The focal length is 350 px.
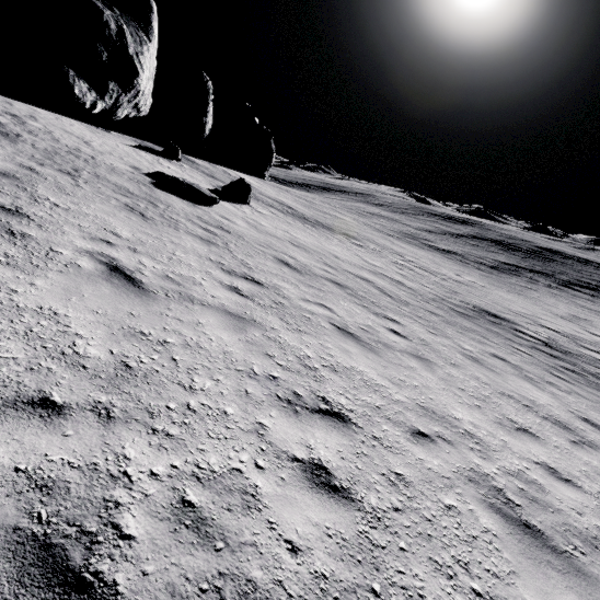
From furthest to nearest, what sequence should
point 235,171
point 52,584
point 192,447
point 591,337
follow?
point 235,171 → point 591,337 → point 192,447 → point 52,584

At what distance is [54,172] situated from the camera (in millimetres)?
8709

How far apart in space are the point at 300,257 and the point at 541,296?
25.3m

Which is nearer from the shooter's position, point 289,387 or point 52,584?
point 52,584

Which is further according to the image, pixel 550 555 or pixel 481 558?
pixel 550 555

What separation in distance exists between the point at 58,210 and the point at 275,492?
6468mm

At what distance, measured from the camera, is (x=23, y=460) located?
2294 millimetres

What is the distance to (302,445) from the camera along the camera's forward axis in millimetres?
3498

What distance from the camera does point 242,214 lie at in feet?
52.0

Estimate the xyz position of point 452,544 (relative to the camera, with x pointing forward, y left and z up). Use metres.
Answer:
(3.11, -1.36, -2.17)

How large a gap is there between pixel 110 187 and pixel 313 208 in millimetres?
25982

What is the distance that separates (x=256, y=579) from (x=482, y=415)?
5147mm

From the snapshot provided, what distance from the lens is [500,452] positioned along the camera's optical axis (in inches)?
199

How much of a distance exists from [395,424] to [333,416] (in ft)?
3.31

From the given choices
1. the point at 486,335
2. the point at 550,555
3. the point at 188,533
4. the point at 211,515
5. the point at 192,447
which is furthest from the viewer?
the point at 486,335

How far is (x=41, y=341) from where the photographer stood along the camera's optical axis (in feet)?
10.9

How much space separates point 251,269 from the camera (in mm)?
8393

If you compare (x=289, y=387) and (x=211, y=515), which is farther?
(x=289, y=387)

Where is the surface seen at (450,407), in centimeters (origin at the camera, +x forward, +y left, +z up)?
(580, -252, -179)

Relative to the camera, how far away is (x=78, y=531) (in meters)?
2.06

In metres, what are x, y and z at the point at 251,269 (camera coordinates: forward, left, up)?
(8.39, 1.15, 0.73)

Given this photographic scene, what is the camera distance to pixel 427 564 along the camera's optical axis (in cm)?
282

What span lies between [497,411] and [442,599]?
15.5 ft
